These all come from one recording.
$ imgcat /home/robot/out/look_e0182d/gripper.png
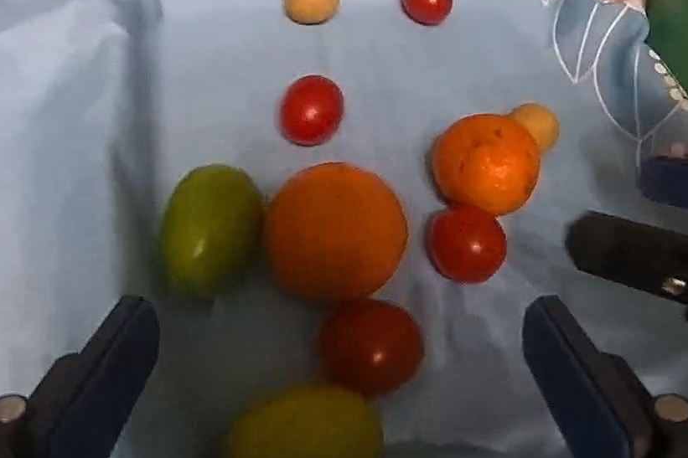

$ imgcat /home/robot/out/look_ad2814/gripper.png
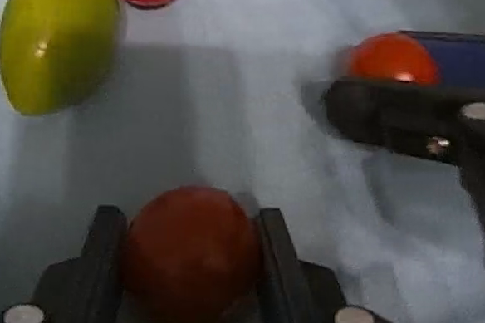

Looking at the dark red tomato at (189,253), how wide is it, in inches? Approx. 1.2 in.
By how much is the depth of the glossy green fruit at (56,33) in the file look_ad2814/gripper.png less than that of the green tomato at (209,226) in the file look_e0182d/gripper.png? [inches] 1.0 in.
